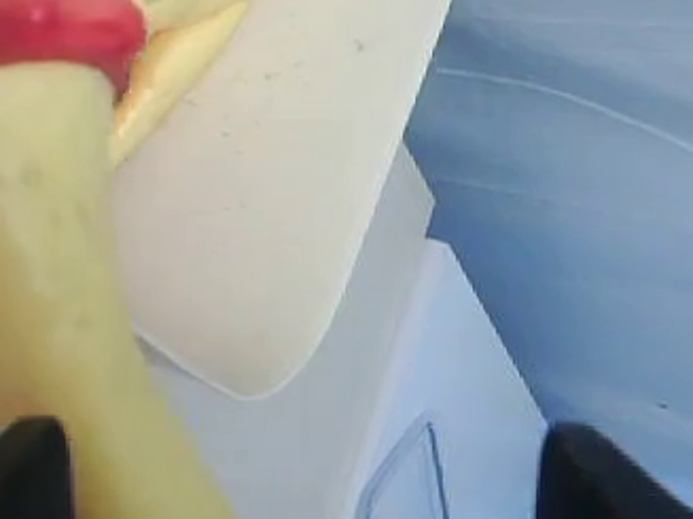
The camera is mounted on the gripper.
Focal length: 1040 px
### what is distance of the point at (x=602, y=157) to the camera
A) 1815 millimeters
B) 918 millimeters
B

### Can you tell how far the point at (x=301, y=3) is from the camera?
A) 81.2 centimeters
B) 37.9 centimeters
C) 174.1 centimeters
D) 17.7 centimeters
B

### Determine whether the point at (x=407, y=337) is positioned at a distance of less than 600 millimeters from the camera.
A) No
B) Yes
A

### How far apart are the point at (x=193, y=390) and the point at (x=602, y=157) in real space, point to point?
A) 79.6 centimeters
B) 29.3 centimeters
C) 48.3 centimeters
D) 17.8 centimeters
C

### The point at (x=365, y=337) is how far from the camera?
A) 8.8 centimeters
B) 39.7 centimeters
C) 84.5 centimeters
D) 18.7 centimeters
C

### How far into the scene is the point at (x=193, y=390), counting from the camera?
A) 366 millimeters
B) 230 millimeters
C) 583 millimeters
C

